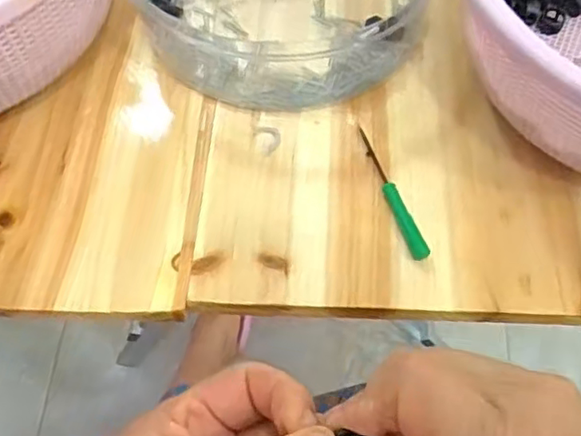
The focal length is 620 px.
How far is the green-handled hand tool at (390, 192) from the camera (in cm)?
35.4
